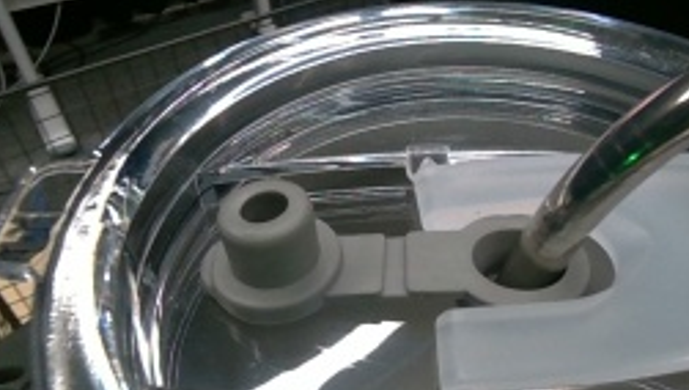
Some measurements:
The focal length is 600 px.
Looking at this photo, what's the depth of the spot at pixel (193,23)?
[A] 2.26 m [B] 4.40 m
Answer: A
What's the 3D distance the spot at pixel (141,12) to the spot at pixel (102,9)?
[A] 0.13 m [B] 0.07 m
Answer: A
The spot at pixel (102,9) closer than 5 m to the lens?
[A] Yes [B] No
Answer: A
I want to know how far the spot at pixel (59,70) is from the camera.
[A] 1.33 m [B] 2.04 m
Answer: B
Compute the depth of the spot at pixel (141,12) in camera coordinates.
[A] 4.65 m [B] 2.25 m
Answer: B
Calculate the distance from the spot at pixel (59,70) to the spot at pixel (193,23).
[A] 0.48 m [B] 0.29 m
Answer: A
